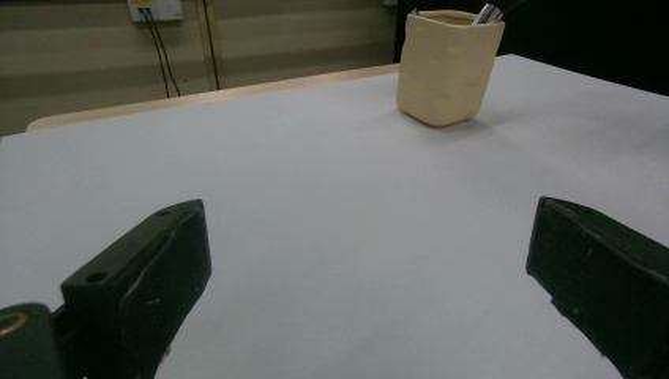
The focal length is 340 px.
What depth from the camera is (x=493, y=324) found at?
0.19 meters

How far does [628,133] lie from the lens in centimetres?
39.9

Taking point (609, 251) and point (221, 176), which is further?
point (221, 176)

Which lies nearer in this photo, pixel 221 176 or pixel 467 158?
pixel 221 176

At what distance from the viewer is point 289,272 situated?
8.47 inches

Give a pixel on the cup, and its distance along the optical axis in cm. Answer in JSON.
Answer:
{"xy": [448, 67], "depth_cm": 34.5}

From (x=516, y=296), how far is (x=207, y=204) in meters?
0.22

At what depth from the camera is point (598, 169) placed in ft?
1.08

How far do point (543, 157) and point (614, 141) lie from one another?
0.11 metres

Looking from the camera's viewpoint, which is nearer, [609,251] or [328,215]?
[609,251]

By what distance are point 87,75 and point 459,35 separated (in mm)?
1358

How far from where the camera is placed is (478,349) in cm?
17.8

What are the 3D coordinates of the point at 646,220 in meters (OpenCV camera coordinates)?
(0.246, 0.024, 0.269)

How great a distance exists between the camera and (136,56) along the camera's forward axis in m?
1.26

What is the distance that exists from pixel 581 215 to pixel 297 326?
0.15 meters

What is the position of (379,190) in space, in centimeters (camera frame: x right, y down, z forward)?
(3.7, 0.0, 28.9)

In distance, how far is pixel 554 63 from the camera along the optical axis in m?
1.04

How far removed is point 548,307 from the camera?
0.20m
